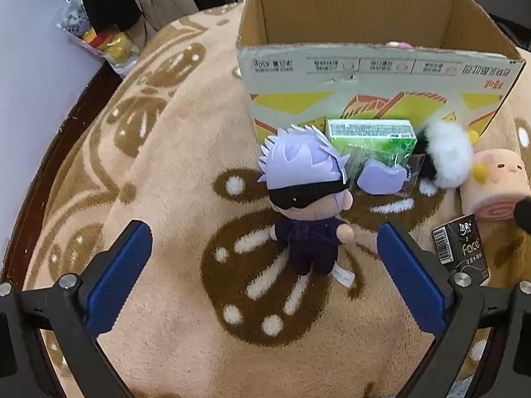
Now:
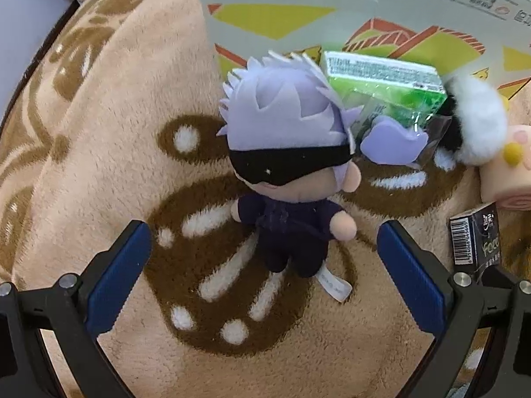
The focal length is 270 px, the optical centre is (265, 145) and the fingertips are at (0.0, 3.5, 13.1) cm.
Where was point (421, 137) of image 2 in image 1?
[400, 171]
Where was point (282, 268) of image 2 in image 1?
[307, 272]
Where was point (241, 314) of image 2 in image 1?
[277, 310]
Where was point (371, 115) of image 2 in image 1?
[362, 160]
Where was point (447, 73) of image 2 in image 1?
[421, 122]
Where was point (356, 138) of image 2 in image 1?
[355, 177]
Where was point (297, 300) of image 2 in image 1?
[319, 297]
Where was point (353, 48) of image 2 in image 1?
[347, 115]
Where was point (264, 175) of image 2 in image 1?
[292, 202]
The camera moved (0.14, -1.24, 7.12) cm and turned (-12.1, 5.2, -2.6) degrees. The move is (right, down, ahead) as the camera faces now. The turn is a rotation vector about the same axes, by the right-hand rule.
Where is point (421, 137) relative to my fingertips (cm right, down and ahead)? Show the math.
Same point in image 1: (400, 171)
Lens distortion: noticeable, but triangulation still works here
Without the rotation = (400, 171) rotated by (12.1, -5.2, 2.6) degrees = (371, 119)
Parallax in x = 371 - 421 = -50 px
Pixels from centre = 371 - 265 = 106 px
Depth = (focal length * move right - pixels from centre * move ahead) / parallax = (270 * 0.14 - 106 * 7.12) / (-50) = (37.8 - 754.72) / (-50) = -716.92 / (-50) = 14.3 cm
Right of the camera: about 9.4 cm
Down from the camera: about -0.5 cm
From the fingertips = (right, down, depth) - fingertips = (9.4, -0.5, 14.3) - (0.0, 3.5, 13.1) = (9.4, -4.0, 1.2) cm
Would the fingertips close on that exact spot? no
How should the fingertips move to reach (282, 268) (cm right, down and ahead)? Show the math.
Same point in image 1: (307, 272)
Lens distortion: too large to triangulate
Depth by eye: about 14.0 cm
Right of the camera: about 0.9 cm
Down from the camera: about 6.9 cm
From the fingertips = (right, down, depth) - fingertips = (0.9, 6.9, 14.0) - (0.0, 3.5, 13.1) = (0.9, 3.4, 0.9) cm
Would the fingertips close on that exact spot? no
